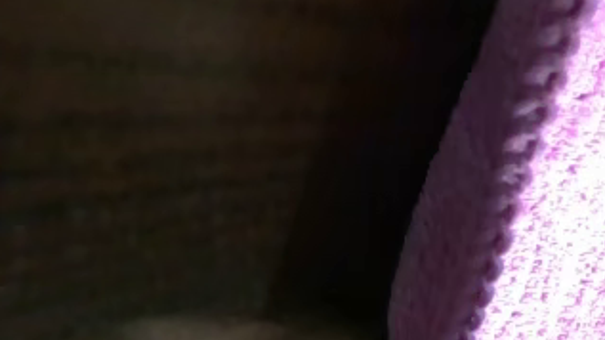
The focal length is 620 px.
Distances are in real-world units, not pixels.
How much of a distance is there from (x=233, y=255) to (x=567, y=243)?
0.10m

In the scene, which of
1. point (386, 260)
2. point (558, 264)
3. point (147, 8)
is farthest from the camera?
point (558, 264)

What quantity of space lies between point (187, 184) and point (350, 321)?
44mm

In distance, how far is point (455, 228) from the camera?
72mm

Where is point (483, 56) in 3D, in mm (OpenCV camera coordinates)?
(21, -13, 69)

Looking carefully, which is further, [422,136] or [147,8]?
[422,136]

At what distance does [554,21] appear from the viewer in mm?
62

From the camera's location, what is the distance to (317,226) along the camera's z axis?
2.88 inches

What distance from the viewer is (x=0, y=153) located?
4.5 cm

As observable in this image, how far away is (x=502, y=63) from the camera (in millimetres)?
66

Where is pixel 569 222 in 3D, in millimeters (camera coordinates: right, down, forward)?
(63, 13, 140)

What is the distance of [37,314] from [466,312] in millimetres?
43

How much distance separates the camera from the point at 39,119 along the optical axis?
0.04 metres

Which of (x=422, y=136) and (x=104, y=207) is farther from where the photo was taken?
(x=422, y=136)

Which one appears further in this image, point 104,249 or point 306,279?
point 306,279

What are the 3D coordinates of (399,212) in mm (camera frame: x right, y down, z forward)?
(13, 6, 84)

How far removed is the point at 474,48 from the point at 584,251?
0.10m

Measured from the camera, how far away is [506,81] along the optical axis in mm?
66

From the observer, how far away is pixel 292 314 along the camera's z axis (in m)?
0.08

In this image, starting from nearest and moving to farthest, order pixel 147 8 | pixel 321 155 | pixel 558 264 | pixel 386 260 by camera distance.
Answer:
pixel 147 8, pixel 321 155, pixel 386 260, pixel 558 264

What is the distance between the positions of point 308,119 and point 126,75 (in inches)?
0.76

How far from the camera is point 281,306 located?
7.8 cm
